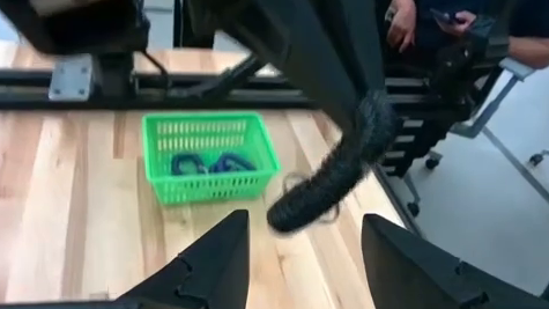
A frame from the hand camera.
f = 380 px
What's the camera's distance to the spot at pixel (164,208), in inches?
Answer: 17.3 inches
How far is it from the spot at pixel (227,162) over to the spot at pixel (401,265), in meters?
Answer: 0.426 meters
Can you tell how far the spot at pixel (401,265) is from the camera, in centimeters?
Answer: 8.0 centimeters
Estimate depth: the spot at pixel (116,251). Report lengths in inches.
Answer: 15.3 inches
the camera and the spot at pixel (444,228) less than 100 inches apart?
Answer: yep
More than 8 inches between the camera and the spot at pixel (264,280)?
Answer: yep
